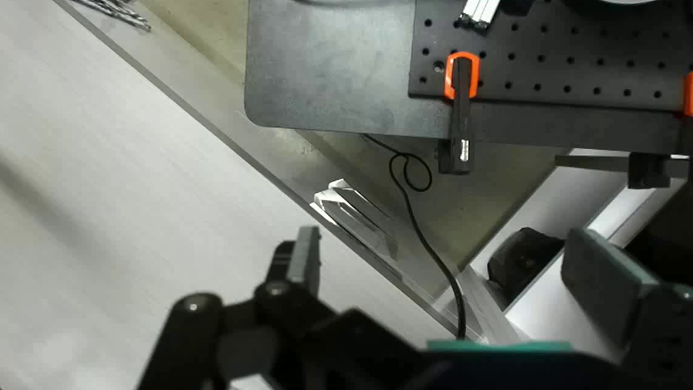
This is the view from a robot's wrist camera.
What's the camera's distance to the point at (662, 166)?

17.5 inches

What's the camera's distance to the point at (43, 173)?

21.5 inches

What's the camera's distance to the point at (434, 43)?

16.5 inches

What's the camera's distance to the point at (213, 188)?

20.6 inches

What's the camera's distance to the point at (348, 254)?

20.2 inches

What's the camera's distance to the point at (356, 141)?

59.4 inches

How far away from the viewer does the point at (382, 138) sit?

59.0 inches

